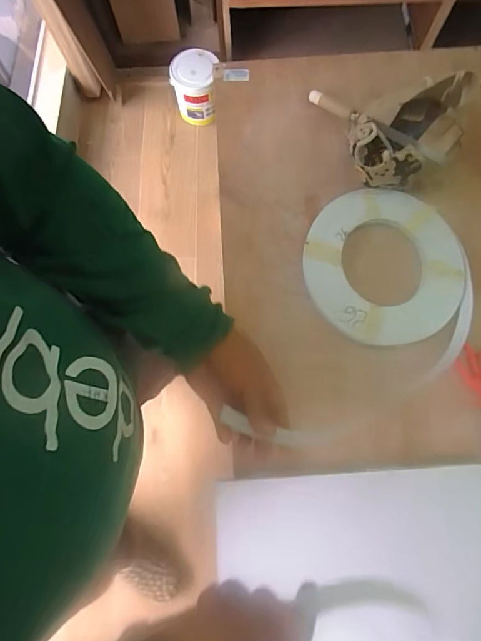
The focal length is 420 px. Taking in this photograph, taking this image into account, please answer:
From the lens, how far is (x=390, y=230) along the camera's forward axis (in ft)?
2.350

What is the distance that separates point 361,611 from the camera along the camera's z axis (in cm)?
71.7

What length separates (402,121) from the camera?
68.1 centimetres

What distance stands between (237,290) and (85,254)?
394mm

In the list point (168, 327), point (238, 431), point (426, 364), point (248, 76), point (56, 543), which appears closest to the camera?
point (56, 543)

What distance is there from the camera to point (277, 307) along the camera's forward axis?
2.426 feet

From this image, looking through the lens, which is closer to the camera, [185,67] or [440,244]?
[440,244]

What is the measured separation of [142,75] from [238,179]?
103.7 cm

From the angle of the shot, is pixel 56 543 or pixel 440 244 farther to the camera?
pixel 440 244

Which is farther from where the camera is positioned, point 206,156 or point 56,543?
point 206,156

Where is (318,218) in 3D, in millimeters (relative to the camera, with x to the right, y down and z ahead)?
(137, -193, 719)

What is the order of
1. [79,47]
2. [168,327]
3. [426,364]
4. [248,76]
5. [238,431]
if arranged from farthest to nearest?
[79,47] → [248,76] → [426,364] → [238,431] → [168,327]

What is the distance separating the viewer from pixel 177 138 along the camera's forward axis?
1450mm

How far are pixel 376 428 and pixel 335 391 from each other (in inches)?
3.28

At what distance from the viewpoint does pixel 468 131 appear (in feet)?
2.324

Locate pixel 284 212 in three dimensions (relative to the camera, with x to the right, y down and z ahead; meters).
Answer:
(0.079, -0.212, 0.750)

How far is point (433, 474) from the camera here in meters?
0.746

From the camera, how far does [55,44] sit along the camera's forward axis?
121.5cm

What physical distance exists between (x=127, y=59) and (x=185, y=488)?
4.807 ft

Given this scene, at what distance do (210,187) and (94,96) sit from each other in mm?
570

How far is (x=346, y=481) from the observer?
782 mm

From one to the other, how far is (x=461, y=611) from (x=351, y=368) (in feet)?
1.141

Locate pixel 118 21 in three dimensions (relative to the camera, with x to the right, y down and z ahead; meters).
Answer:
(-0.453, -1.106, 1.337)
